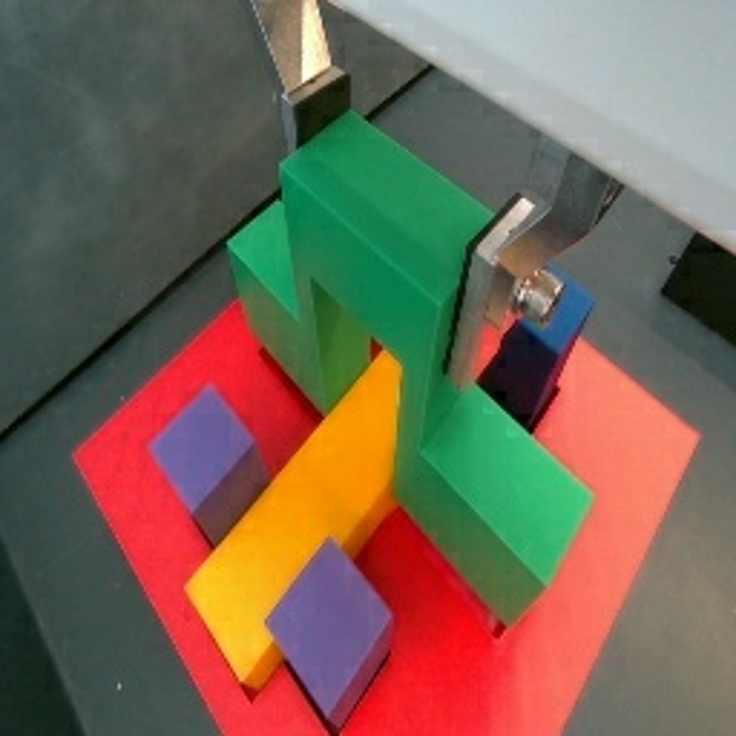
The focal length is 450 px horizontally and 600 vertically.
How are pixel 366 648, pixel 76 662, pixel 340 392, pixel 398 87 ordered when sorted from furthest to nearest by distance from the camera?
pixel 398 87 → pixel 76 662 → pixel 340 392 → pixel 366 648

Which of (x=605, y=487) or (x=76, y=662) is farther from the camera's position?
(x=76, y=662)

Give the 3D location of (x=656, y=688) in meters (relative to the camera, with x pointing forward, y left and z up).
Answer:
(0.227, -0.151, -0.121)

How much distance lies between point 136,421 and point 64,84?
7.68 inches

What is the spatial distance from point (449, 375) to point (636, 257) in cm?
29.1

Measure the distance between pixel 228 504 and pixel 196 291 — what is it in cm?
20.6

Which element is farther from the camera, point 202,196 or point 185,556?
point 202,196

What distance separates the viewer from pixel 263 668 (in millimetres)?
171

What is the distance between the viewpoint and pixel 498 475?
0.158 metres

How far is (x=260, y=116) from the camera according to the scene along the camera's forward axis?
37.3 centimetres

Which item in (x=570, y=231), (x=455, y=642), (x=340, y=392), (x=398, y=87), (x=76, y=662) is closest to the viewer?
(x=570, y=231)

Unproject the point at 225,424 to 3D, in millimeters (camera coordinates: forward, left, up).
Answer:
(175, 52, -15)

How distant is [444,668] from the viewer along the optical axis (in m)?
0.186

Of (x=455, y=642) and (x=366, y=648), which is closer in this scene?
(x=366, y=648)

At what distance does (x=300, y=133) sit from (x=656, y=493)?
0.203 meters

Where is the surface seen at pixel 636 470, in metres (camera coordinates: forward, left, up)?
(0.220, -0.137, -0.037)

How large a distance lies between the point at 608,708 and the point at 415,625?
114 millimetres

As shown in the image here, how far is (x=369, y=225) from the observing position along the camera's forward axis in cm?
12.8

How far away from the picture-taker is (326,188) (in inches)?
5.36

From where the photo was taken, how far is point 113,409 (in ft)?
1.008

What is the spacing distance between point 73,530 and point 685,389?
39.9 cm

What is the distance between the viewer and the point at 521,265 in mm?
104

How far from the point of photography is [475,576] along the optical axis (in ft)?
0.583
